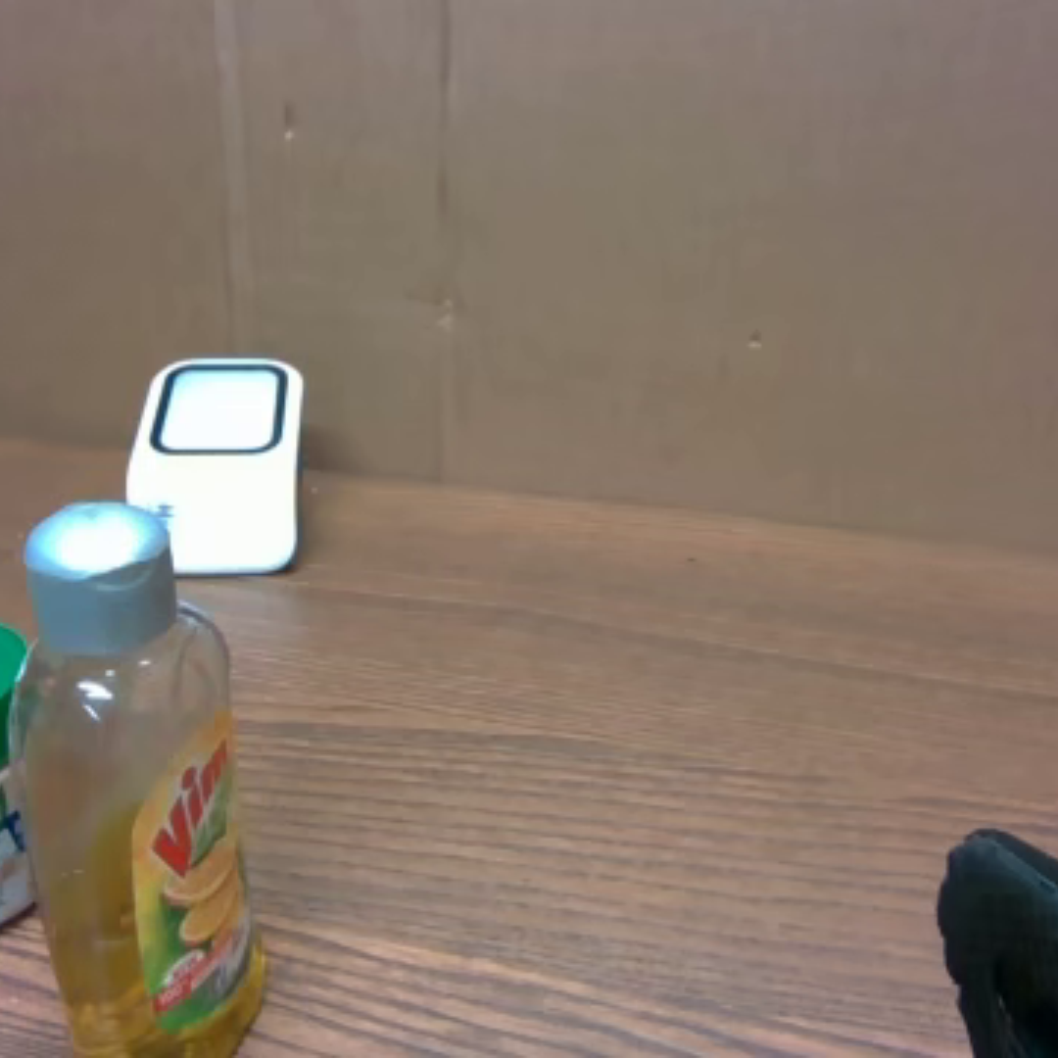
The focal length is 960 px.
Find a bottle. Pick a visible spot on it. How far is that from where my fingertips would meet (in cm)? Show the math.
Where the fingertips would meet: at (486, 874), depth: about 9.5 cm
Bottle: at (121, 780), depth: about 21.4 cm
Ahead = object depth - fingertip depth = 21.4 - 9.5 = 11.9 cm
Right of the fingertips: about -8.2 cm
Down from the fingertips: about 2.3 cm
Distance = sqrt(ahead^2 + right^2 + down^2) = sqrt(11.9^2 + (-8.2)^2 + 2.3^2) = 14.6 cm
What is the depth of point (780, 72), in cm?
50.9
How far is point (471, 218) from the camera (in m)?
0.58
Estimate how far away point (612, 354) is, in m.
0.59
